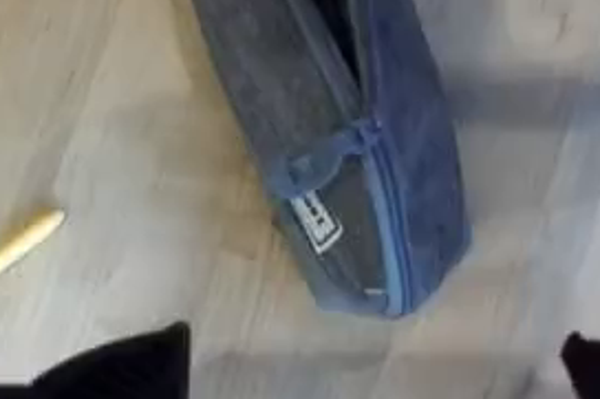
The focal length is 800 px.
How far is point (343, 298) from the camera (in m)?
0.36
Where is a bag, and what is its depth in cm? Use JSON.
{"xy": [345, 117], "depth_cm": 30.3}
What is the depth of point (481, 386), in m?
0.37
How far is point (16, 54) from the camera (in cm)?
42.7
